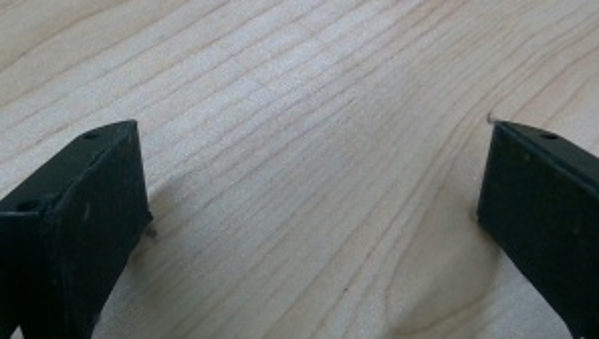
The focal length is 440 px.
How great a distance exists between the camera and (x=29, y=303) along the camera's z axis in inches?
2.37

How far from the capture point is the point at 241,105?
112 mm

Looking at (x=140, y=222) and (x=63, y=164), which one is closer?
(x=63, y=164)

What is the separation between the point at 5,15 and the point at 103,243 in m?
0.092

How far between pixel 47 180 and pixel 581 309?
0.270 ft

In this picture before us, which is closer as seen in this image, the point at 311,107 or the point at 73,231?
the point at 73,231

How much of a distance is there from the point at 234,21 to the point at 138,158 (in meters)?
0.057

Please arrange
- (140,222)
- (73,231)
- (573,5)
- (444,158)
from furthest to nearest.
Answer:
(573,5) > (444,158) > (140,222) > (73,231)

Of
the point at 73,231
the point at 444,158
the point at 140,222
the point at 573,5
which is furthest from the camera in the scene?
the point at 573,5

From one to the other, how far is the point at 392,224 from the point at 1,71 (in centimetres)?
10.9

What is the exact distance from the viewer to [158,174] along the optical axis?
0.342 ft

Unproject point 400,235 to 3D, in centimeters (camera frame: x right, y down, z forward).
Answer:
(2.3, 1.5, 10.1)

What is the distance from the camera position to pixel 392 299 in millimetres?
96

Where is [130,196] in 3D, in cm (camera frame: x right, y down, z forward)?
(-3.1, 0.5, 8.0)

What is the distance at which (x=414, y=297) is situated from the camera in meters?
0.096

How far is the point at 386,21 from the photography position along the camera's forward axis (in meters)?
0.125

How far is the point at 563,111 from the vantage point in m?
0.116

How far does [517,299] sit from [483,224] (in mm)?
17

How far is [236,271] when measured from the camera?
9.6 cm

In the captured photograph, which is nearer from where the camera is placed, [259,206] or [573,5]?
[259,206]

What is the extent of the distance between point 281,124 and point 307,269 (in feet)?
0.120

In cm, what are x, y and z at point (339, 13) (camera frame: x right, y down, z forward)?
(1.2, -4.5, 12.5)

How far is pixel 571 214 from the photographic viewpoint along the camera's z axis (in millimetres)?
68
